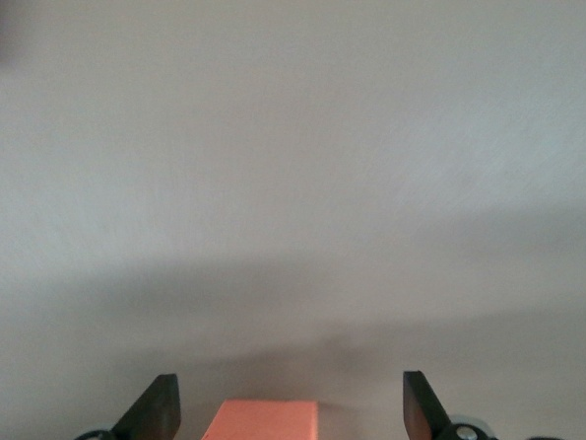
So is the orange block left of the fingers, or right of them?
left
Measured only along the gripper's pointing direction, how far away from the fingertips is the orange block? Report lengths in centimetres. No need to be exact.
4
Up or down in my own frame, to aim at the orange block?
down
